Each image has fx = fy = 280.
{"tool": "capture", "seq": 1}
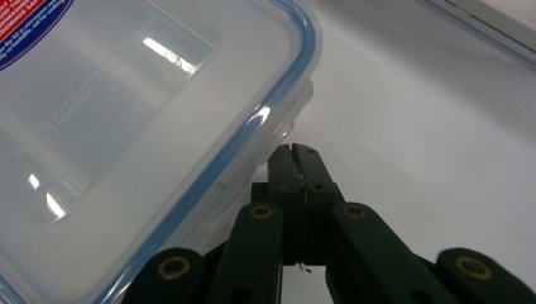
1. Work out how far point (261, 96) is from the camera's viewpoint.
~15.5 cm
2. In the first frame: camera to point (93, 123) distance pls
~15.8 cm
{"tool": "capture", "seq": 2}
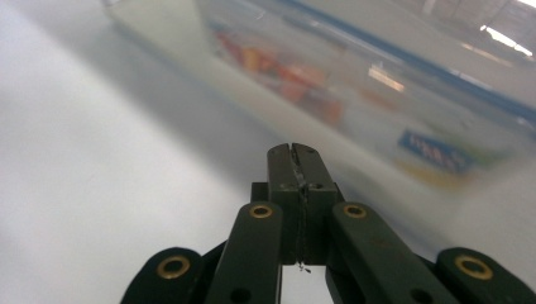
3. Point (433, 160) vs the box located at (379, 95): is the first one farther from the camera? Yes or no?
No
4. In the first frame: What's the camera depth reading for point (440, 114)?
~15.0 cm
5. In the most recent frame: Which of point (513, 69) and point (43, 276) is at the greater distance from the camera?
Point (513, 69)
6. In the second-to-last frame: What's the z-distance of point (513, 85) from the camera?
~14.9 cm
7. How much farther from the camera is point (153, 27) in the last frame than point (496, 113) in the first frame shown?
6.4 cm
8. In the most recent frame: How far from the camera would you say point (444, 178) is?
~14.4 cm
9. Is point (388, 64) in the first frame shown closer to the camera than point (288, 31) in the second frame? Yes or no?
Yes
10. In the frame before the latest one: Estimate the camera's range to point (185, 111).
~15.9 cm
